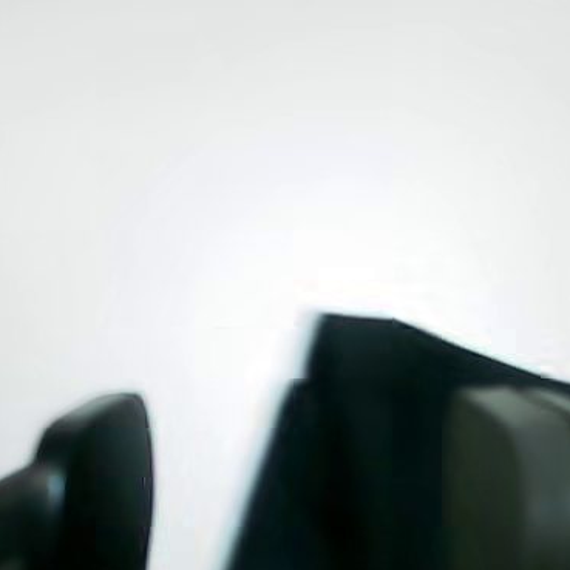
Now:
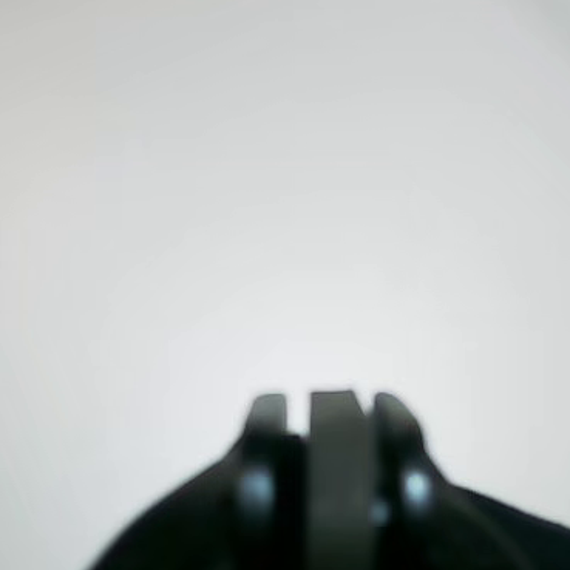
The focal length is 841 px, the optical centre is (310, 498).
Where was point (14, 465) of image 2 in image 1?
[39, 256]
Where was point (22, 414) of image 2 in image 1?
[45, 202]
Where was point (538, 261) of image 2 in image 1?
out of view
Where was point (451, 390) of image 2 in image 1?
[523, 164]
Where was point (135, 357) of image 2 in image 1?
[167, 138]
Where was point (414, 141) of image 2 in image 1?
out of view
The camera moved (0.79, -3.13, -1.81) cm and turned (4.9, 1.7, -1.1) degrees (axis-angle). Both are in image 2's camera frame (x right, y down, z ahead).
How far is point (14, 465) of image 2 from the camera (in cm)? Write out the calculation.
Same point in image 1: (39, 256)
Lens distortion: small
Corrected for the turn = (39, 256) rotated by (-4.9, -1.7, 1.1) degrees = (21, 325)
Parallax in y = 325 - 465 = -140 px
Pixels from centre = 325 - 498 = -173 px
Depth = (focal length * move down - pixels from centre * move ahead) / parallax = (841 * (-3.13) - (-173) * (-1.81)) / (-140) = (-2632.33 - 313.13) / (-140) = -2945.46 / (-140) = 21.0 cm
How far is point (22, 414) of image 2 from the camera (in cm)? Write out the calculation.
Same point in image 1: (45, 202)
Lens distortion: small
Corrected for the turn = (45, 202) rotated by (-4.9, -1.7, 1.1) degrees = (30, 273)
Parallax in y = 273 - 414 = -141 px
Pixels from centre = 273 - 498 = -225 px
Depth = (focal length * move down - pixels from centre * move ahead) / parallax = (841 * (-3.13) - (-225) * (-1.81)) / (-141) = (-2632.33 - 407.25) / (-141) = -3039.58 / (-141) = 21.6 cm
